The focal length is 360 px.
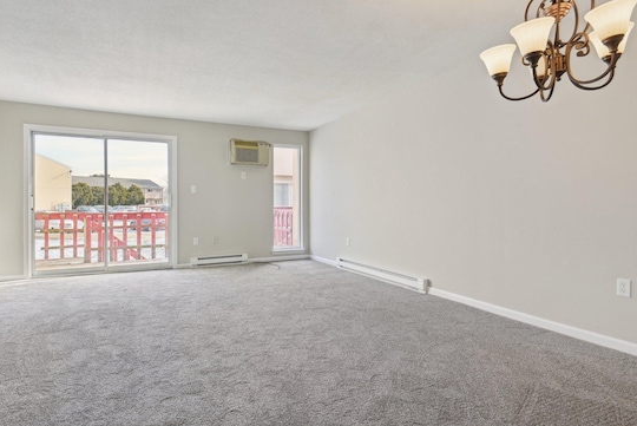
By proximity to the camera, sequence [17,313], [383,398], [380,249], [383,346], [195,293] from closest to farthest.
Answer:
[383,398] < [383,346] < [17,313] < [195,293] < [380,249]

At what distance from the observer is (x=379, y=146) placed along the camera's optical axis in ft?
16.0

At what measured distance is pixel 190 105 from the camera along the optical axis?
483 centimetres

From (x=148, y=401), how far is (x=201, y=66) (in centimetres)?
293

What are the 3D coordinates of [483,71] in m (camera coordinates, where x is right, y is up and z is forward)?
(1.52, 1.32, 3.43)

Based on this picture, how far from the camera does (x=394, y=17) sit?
2.63m

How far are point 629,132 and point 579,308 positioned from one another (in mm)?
1299

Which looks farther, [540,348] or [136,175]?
[136,175]

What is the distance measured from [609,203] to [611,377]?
1.15 m

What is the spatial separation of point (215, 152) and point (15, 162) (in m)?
2.67

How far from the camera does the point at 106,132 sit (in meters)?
5.07

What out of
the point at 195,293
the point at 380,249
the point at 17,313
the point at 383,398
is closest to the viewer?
the point at 383,398

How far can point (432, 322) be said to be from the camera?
3.15m

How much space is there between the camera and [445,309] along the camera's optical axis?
3.52 meters

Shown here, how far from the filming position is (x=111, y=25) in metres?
2.61

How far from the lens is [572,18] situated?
279 cm

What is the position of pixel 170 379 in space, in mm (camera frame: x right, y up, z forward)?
(-861, -961, 2065)

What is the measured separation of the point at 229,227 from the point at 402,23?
4.25 m

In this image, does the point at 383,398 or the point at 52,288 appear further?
the point at 52,288

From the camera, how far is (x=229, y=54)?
3208mm

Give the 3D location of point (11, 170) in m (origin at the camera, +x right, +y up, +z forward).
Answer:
(-4.07, 0.56, 4.53)

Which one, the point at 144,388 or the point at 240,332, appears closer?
the point at 144,388

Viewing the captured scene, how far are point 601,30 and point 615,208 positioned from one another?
4.97 feet
